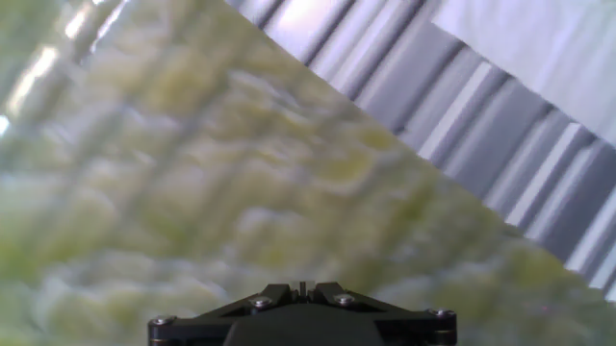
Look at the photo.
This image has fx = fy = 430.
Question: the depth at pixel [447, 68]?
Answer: 32.4 cm

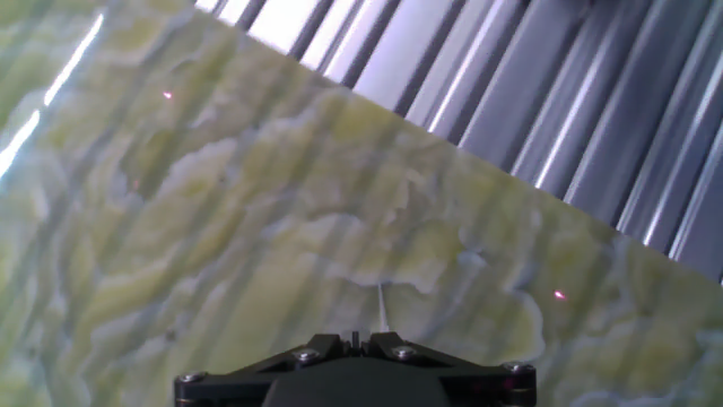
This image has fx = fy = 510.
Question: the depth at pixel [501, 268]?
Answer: 32.4 cm

